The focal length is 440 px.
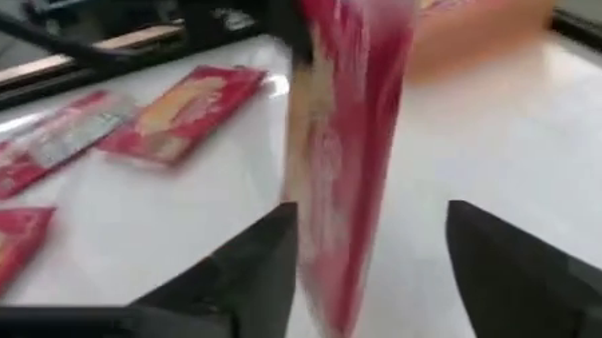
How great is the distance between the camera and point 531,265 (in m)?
0.07

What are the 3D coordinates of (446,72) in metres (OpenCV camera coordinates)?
(0.144, -0.095, 0.412)

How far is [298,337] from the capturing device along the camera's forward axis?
246mm

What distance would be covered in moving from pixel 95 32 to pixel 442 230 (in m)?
2.65

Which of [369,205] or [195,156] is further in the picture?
[195,156]

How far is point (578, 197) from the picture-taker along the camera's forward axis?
27.0 cm

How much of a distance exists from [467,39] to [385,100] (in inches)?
12.43

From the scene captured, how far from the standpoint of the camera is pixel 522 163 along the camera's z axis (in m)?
0.30

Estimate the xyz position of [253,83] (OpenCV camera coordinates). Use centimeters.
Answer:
(-5.0, -9.2, 46.3)

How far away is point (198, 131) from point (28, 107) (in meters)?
0.31

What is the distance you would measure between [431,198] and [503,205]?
4.8cm

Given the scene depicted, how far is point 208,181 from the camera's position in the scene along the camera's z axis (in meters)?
0.37

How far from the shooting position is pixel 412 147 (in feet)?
1.13

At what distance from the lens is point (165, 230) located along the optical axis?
13.30 inches

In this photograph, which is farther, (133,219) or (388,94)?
(133,219)

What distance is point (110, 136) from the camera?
435 mm

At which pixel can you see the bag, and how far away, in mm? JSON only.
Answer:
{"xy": [341, 155], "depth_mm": 154}

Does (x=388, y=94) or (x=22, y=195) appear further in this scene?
(x=22, y=195)
